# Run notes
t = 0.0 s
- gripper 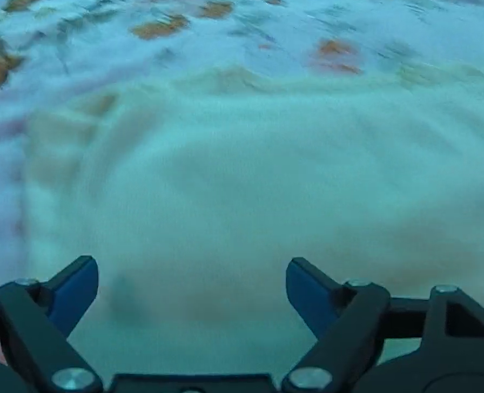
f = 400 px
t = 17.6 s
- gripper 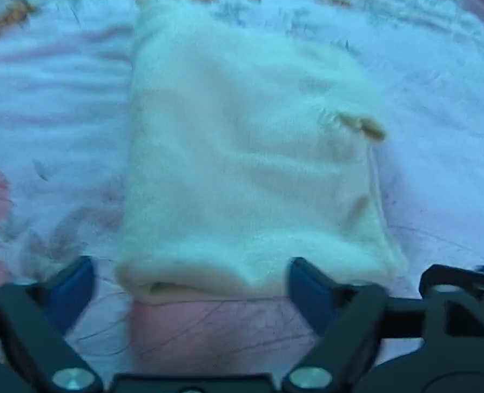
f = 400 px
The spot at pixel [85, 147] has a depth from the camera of 10.8 inches.
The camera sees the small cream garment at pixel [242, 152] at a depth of 10.6 inches.
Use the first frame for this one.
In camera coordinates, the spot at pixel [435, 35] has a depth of 14.4 inches.
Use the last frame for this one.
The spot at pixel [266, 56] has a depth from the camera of 13.1 inches.
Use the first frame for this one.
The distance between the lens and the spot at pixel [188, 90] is 11.6 inches.
